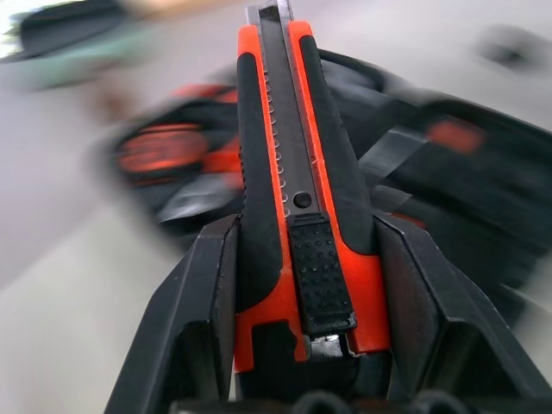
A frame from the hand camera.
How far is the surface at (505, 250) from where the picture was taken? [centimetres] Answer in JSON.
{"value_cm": 19.4}

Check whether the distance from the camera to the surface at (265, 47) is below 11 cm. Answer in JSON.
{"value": false}

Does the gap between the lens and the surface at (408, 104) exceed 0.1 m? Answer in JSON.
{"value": true}

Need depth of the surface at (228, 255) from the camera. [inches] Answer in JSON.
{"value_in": 3.1}

